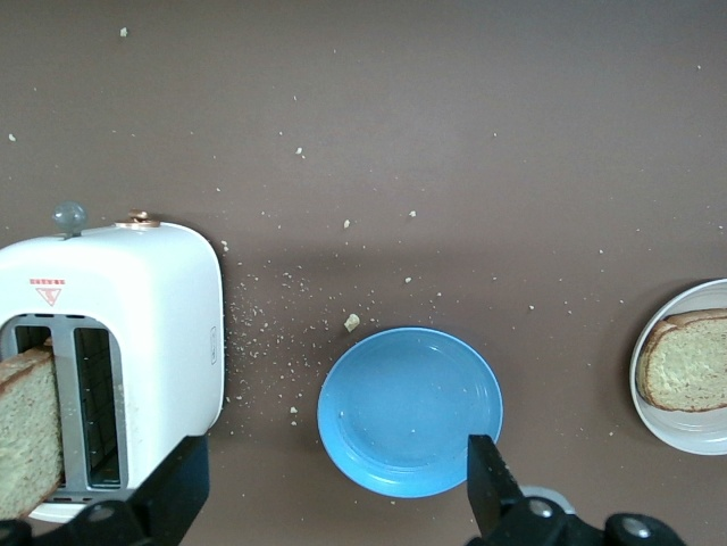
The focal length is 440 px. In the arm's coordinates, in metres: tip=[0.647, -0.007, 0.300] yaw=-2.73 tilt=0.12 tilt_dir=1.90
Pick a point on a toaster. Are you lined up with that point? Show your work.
Toaster: at (125, 295)
Where the gripper would land: (360, 275)
Error right in the picture ~ -0.160 m
Error up in the picture ~ 0.022 m (measured parallel to the ground, though from here the point appears below the landing spot)
Picture right, in the arm's axes = (cos(yaw), sin(yaw)) = (cos(-2.73), sin(-2.73)) = (-0.916, -0.400)
Picture up, in the arm's axes = (-sin(yaw), cos(yaw)) = (0.400, -0.916)
Move = error right * picture right + error up * picture up = -0.160 * (-0.916, -0.400) + 0.022 * (0.400, -0.916) = (0.155, 0.044) m
New position = tip + move = (0.647, -0.007) + (0.155, 0.044) = (0.802, 0.037) m
Distance to move = sqrt(0.155**2 + 0.044**2) = 0.161 m
Lined up (within 0.02 m)? 0.161 >= 0.02, so no
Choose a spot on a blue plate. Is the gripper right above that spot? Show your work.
Blue plate: at (410, 391)
Where the gripper would land: (360, 275)
Error right in the picture ~ 0.053 m
Error up in the picture ~ -0.130 m
Picture right, in the arm's axes = (cos(yaw), sin(yaw)) = (cos(-2.73), sin(-2.73)) = (-0.916, -0.400)
Picture up, in the arm's axes = (-sin(yaw), cos(yaw)) = (0.400, -0.916)
Move = error right * picture right + error up * picture up = 0.053 * (-0.916, -0.400) + (-0.130) * (0.400, -0.916) = (-0.101, 0.098) m
New position = tip + move = (0.647, -0.007) + (-0.101, 0.098) = (0.546, 0.091) m
Distance to move = sqrt((-0.101)**2 + 0.098**2) = 0.141 m
Lined up (within 0.02 m)? 0.141 >= 0.02, so no
